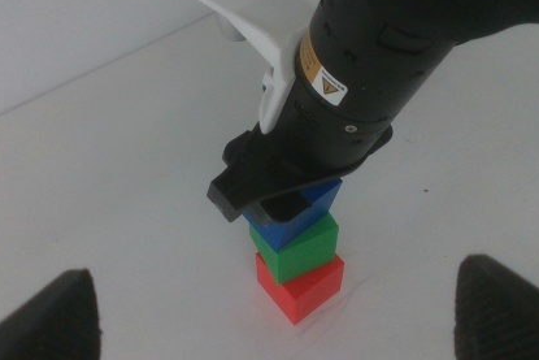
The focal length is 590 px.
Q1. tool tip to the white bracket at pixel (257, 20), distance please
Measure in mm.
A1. 189 mm

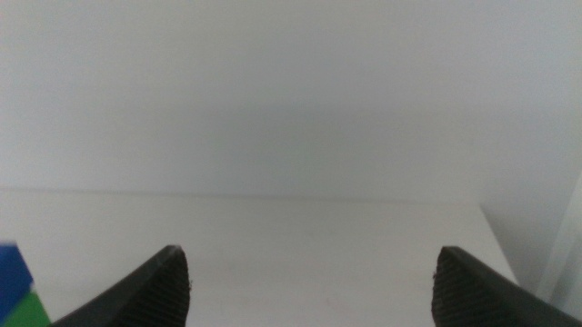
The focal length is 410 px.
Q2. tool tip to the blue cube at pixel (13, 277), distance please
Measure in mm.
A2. 337 mm

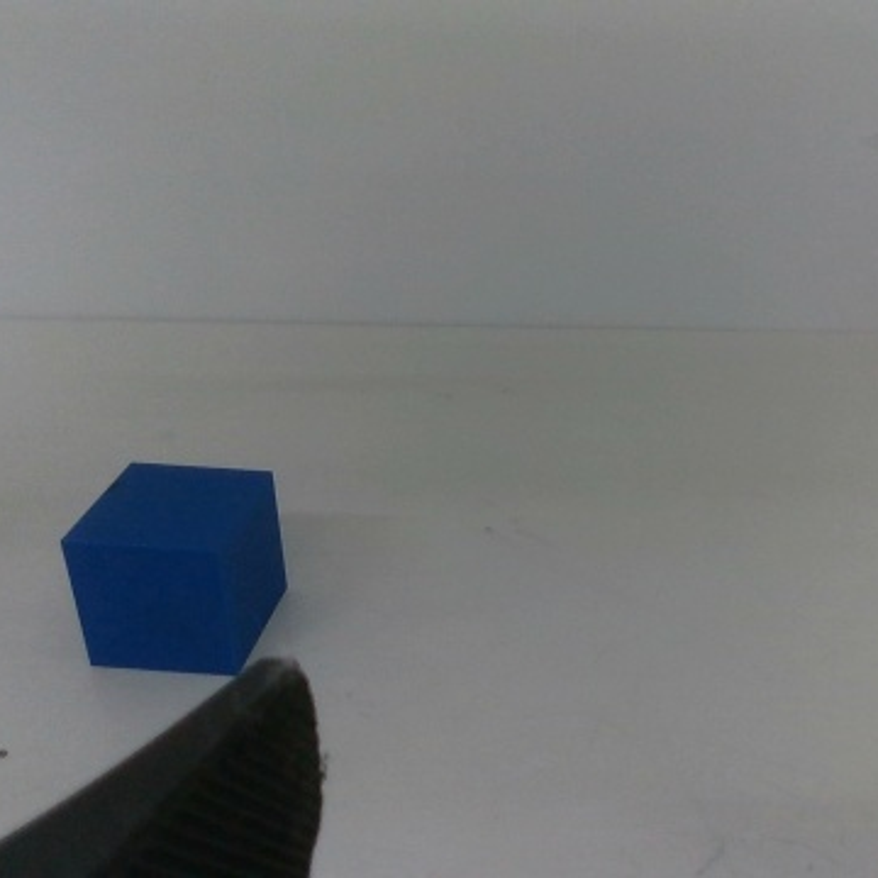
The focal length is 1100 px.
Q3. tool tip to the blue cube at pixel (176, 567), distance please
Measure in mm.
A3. 269 mm

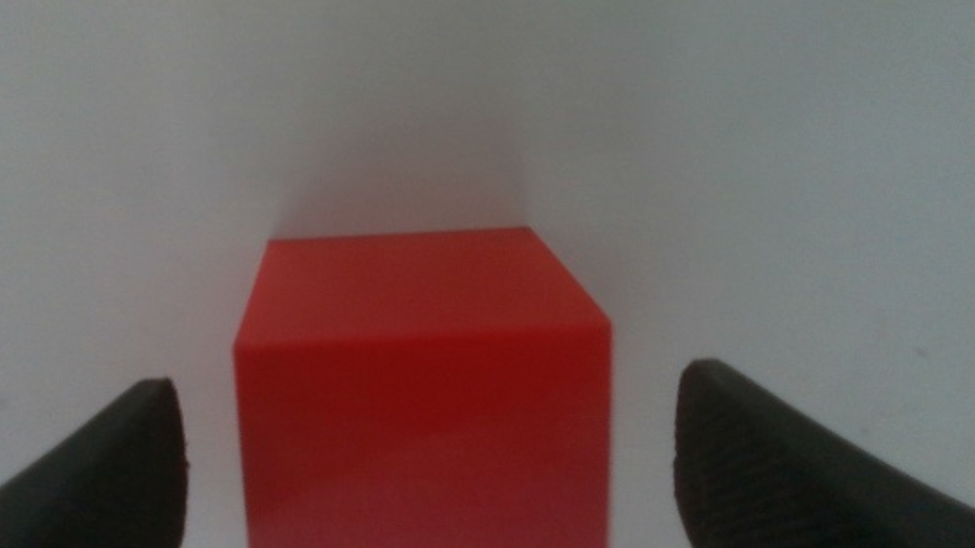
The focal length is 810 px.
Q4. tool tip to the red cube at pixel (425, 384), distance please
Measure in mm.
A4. 17 mm

